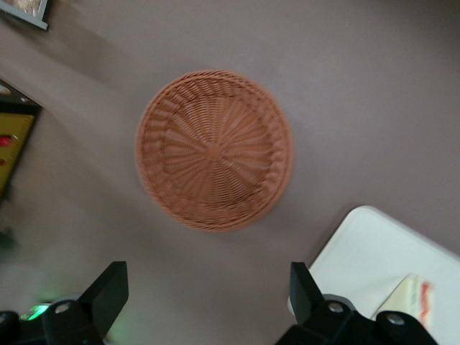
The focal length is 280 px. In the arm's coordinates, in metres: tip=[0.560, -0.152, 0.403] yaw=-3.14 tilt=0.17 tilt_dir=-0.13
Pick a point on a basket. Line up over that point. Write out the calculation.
Basket: at (214, 149)
Going straight down, the gripper lands at: (257, 174)
Gap right in the image ≈ -0.084 m
Gap up in the image ≈ 0.048 m
Image right, in the arm's axes = (cos(yaw), sin(yaw)) = (cos(-3.14), sin(-3.14)) = (-1.000, -0.002)
Image up, in the arm's axes = (-sin(yaw), cos(yaw)) = (0.002, -1.000)
Move = gap right * image right + gap up * image up = -0.084 * (-1.000, -0.002) + 0.048 * (0.002, -1.000) = (0.084, -0.048) m
Target = tip + move = (0.560, -0.152) + (0.084, -0.048) = (0.644, -0.200) m
Length of the move = sqrt(0.084^2 + (-0.048)^2) = 0.097 m
Already lined up (within 0.02 m)? 0.097 >= 0.02, so no
